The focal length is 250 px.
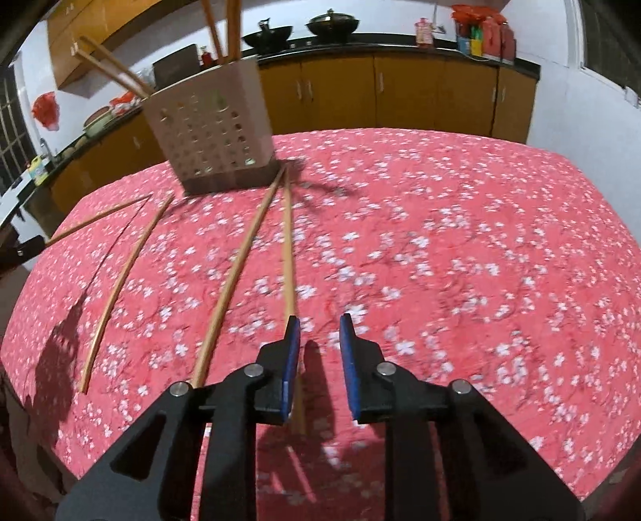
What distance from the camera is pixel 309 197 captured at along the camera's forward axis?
23.4 centimetres

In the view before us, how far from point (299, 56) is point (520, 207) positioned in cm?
123.9

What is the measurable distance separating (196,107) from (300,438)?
277 millimetres

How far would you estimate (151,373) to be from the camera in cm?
13.0

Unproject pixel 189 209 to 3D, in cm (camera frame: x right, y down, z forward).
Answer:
(-15.1, -5.9, 25.3)

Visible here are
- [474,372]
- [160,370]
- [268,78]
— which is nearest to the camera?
[474,372]

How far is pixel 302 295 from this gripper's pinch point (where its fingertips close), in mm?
37

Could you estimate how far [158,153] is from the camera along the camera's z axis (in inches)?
49.60

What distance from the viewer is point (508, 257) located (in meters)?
0.16

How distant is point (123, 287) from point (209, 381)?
149mm

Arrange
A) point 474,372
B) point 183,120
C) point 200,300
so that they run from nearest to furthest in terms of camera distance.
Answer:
point 474,372, point 200,300, point 183,120

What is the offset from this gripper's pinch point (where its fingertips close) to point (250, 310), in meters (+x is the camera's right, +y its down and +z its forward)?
(-0.047, -0.003, 0.029)

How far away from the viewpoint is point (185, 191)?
274mm

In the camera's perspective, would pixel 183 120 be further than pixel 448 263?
Yes

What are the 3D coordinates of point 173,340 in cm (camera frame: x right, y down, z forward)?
(-10.4, 5.7, 14.7)

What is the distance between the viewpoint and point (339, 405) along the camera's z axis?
0.11m

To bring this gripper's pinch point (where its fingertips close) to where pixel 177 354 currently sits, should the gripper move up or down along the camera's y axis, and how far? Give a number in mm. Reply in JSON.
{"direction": "down", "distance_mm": 28}

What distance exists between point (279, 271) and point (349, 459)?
131 mm

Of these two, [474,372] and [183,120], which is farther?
[183,120]

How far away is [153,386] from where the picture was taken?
0.12 meters

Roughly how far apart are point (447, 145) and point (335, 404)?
349 millimetres

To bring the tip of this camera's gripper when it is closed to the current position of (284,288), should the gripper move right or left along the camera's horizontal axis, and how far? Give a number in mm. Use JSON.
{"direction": "left", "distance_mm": 26}

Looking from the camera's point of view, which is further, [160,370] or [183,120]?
[183,120]

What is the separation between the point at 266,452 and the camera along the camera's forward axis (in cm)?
9.9

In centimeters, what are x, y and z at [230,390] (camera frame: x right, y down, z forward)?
(-2.8, 4.1, 6.6)

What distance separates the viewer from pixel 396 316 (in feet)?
0.47

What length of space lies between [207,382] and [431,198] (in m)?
0.24
